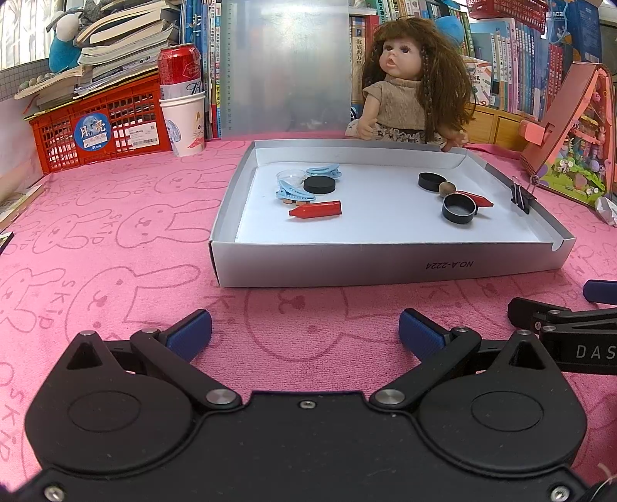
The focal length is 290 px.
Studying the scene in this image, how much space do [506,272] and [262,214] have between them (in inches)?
8.34

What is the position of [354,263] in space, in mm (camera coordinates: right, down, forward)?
(27, 11, 167)

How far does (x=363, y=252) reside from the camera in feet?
0.532

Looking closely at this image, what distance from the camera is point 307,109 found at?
1.509 feet

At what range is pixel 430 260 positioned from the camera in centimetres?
16.7

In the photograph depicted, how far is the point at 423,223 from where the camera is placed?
246mm

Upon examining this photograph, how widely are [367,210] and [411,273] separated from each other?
10.2 cm

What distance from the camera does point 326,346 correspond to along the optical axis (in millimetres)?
147

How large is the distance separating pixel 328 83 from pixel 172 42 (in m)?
0.288

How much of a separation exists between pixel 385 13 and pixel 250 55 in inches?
10.50

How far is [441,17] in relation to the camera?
1.247 ft

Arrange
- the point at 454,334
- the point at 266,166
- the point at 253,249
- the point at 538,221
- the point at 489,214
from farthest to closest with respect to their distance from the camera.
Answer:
the point at 266,166, the point at 489,214, the point at 538,221, the point at 253,249, the point at 454,334

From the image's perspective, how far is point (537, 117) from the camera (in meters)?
0.487

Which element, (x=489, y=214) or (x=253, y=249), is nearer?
(x=253, y=249)

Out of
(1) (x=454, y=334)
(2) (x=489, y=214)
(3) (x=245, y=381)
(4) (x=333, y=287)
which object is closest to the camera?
(1) (x=454, y=334)

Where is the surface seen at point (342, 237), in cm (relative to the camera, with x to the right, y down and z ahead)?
(2.8, -0.5, 22.8)

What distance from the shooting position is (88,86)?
13.78 inches

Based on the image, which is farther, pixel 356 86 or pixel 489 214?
pixel 356 86

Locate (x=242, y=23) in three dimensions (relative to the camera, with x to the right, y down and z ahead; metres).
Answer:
(-0.112, -0.379, 0.382)

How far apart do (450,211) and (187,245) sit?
0.792 ft

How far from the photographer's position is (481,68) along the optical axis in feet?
1.362

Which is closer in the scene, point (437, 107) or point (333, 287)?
point (333, 287)

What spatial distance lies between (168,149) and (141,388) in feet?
1.629
